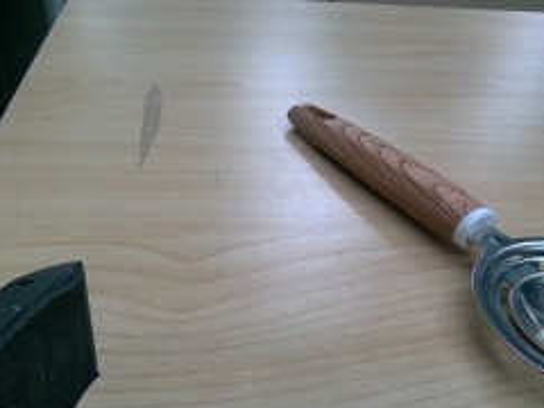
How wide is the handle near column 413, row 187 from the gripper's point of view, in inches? 0.7
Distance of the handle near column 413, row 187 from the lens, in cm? 19.7
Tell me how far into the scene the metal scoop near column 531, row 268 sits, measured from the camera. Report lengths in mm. 174
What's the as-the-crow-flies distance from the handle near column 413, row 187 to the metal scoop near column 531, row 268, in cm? 5.4
